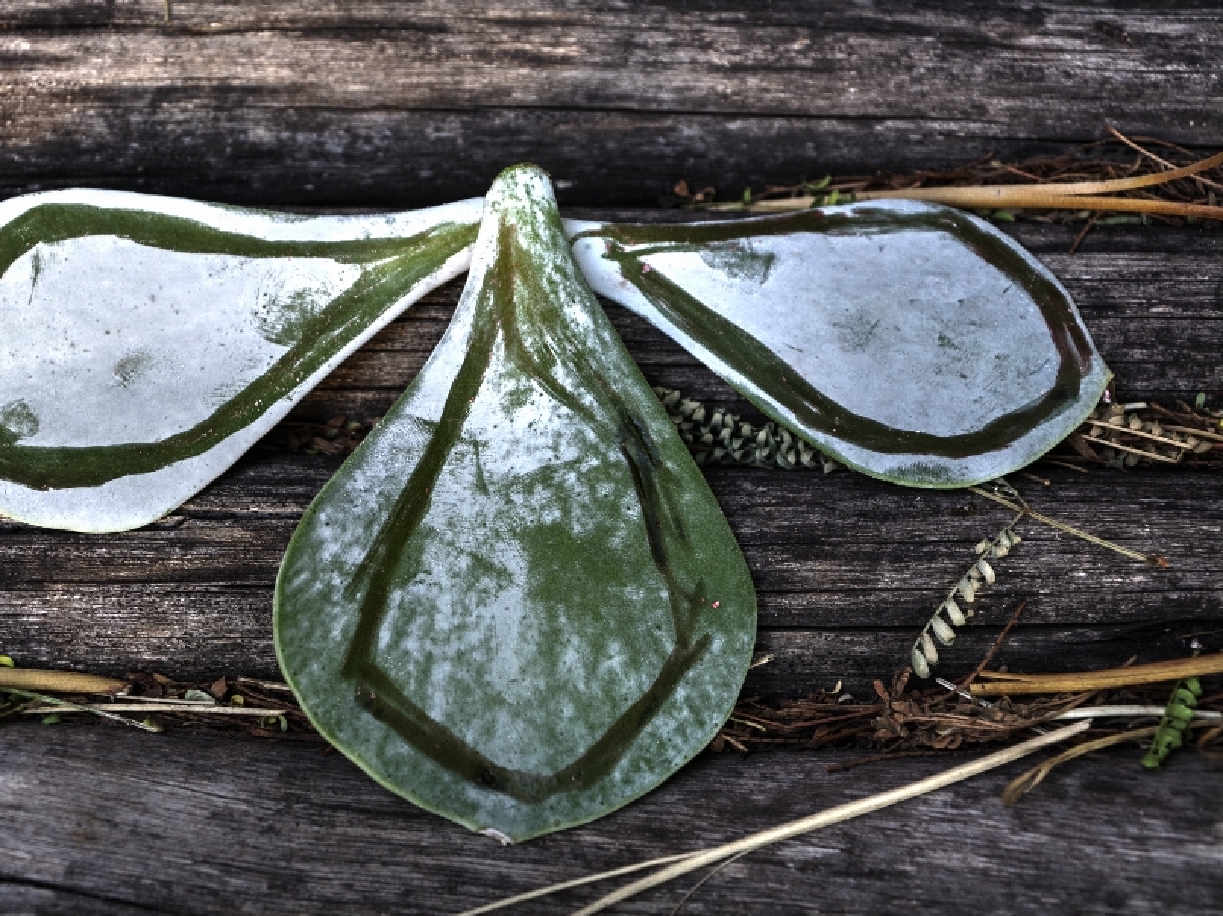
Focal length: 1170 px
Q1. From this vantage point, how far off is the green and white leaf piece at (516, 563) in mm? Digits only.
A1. 230

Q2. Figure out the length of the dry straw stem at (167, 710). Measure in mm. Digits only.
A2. 51

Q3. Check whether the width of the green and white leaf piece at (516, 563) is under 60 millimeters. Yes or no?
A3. no

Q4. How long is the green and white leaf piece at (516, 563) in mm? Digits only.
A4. 132

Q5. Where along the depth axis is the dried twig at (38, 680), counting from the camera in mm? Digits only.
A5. 229

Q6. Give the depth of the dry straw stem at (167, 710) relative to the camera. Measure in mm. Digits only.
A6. 229

